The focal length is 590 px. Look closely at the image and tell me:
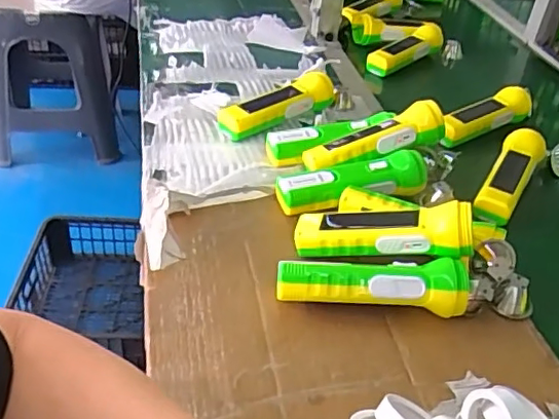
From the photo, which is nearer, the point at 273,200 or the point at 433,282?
the point at 433,282

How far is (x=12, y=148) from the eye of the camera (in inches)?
66.66

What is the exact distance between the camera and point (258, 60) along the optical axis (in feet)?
2.955

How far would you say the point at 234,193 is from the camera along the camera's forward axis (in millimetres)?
618

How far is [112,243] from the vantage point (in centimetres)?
152.6

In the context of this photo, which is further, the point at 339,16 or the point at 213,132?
the point at 339,16

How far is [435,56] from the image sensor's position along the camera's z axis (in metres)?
0.901

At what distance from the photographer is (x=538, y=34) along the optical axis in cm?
91.0

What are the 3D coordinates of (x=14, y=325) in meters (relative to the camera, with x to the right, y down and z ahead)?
(-0.138, 0.060, 0.317)

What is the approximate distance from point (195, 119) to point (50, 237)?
0.902 meters

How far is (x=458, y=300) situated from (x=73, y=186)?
5.110 feet

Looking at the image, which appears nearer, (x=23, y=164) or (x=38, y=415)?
(x=38, y=415)

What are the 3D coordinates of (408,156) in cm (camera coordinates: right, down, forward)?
(13.7, -5.6, 62.6)

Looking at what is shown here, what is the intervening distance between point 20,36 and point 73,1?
0.151 m

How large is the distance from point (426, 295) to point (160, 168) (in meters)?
0.323

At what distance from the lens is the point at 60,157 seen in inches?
70.60

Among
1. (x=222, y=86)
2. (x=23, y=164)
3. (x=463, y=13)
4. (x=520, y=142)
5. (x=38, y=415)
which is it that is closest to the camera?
(x=38, y=415)

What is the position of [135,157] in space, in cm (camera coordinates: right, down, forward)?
(-43.8, -15.8, 183.0)

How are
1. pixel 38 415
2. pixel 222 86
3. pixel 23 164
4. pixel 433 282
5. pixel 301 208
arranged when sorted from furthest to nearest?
pixel 23 164 → pixel 222 86 → pixel 301 208 → pixel 433 282 → pixel 38 415

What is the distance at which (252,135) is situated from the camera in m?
0.712

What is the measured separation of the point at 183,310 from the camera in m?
0.505

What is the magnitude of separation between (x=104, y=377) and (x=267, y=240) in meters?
0.293

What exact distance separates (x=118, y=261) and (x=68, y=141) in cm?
44.2
